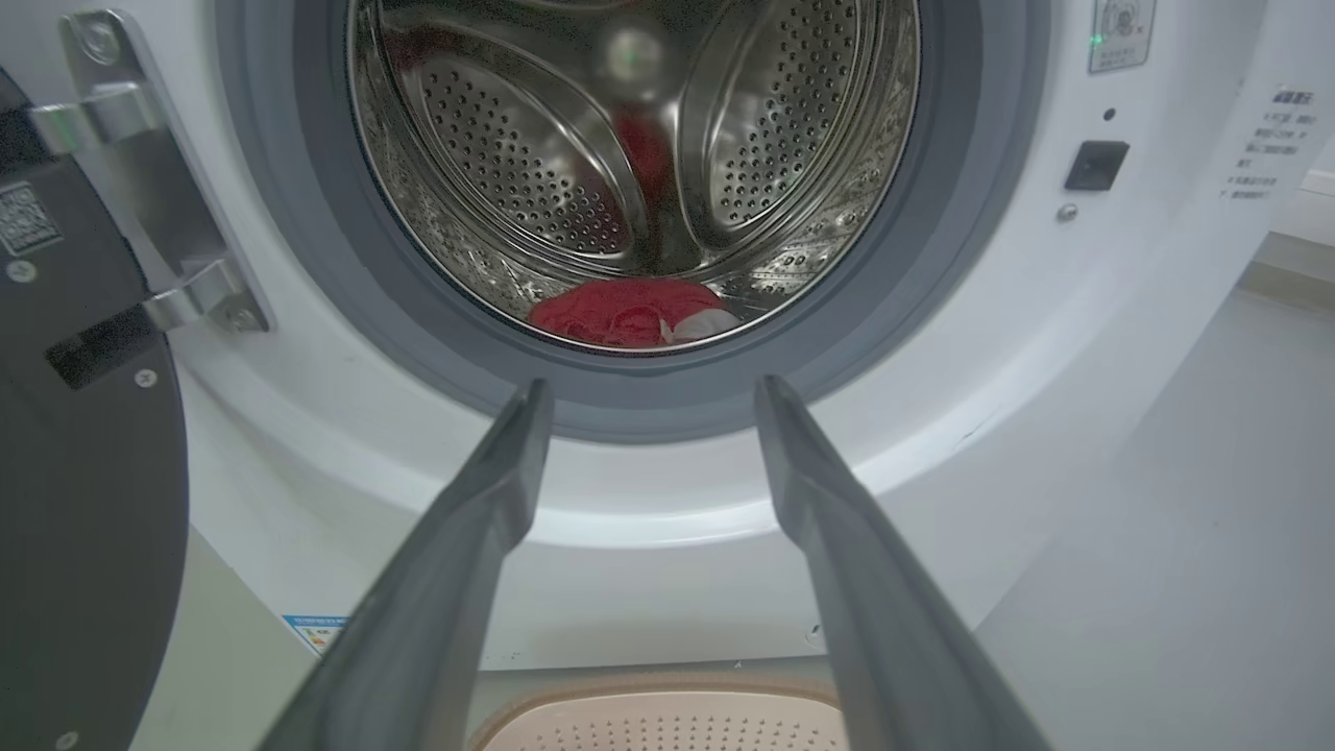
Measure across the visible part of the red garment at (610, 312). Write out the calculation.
Physical span ≈ 12.2 cm
Edge pixels: (530, 312), (695, 312)
Span in the image = 695 - 530 = 165 px
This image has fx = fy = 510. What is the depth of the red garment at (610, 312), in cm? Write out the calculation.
Depth = focal length × physical span / span in the image = 510 × 12.2 / 165 = 37.7 cm
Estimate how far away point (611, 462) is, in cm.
33.3
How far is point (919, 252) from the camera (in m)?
0.254
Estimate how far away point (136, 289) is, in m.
0.198
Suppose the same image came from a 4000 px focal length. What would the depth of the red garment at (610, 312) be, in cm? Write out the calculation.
Depth = focal length × physical span / span in the image = 4000 × 12.2 / 165 = 295.8 cm
